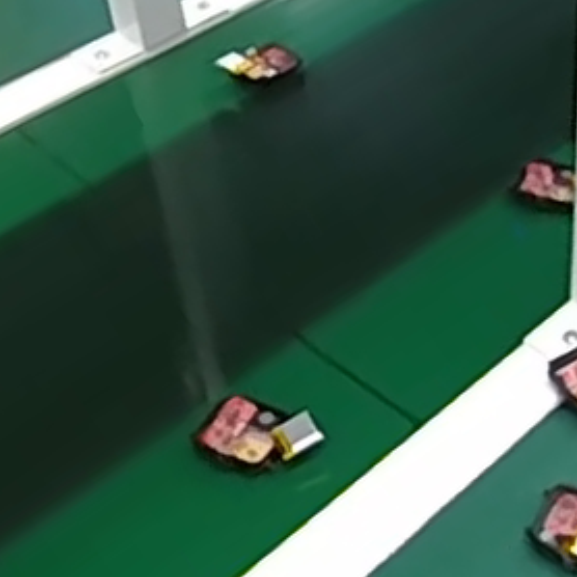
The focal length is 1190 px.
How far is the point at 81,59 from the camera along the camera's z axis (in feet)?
2.878

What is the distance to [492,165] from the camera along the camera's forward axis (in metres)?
1.037

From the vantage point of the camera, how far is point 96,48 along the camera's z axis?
2.887 feet

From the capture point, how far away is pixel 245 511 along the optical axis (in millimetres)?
583

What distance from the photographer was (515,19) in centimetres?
96.6

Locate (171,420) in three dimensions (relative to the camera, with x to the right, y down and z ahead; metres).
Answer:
(-0.126, 0.143, 1.349)

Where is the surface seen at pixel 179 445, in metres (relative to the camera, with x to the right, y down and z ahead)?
(-0.052, 0.077, 0.605)

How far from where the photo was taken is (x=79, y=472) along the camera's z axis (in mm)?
1316

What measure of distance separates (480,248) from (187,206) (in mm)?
352

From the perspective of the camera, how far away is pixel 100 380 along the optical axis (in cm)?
132.2

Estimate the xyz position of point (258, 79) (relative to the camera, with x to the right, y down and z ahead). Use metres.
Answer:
(-0.020, -0.145, 0.826)

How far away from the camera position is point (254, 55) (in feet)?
2.739

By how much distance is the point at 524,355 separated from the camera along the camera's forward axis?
0.610m
